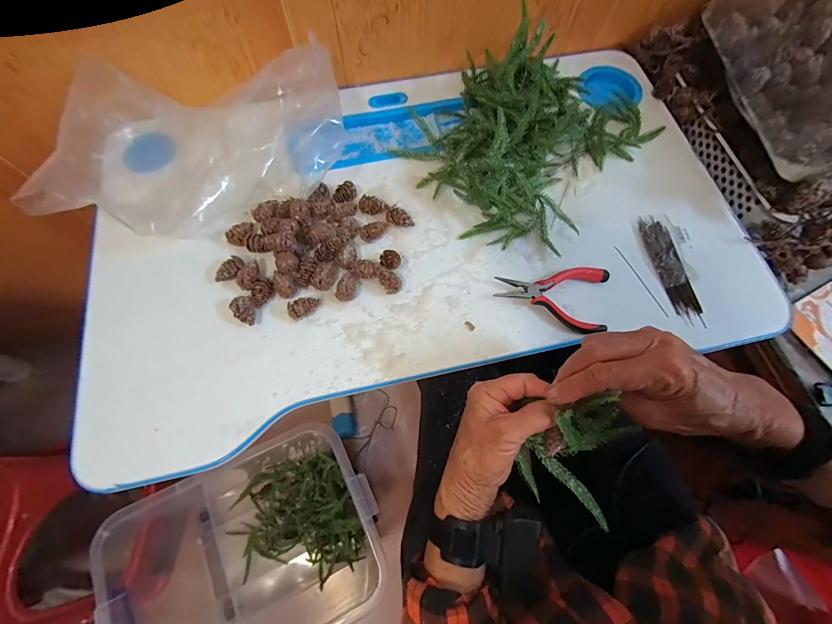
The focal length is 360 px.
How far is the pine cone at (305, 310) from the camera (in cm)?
39.8
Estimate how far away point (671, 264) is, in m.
0.424
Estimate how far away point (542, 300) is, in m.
0.403
